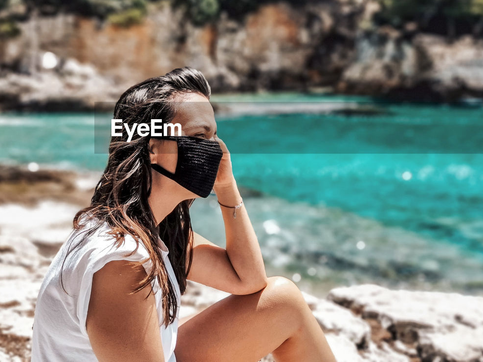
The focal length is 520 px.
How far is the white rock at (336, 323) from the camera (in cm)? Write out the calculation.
Edge pixels: (304, 299), (370, 330)
Actual size ≈ 28.3 cm
Apparent size = √((370 − 304)² + (330 − 299)²) = 73 px
Distance = focal length × actual size / apparent size = 520 × 28.3 / 73 = 201.6 cm
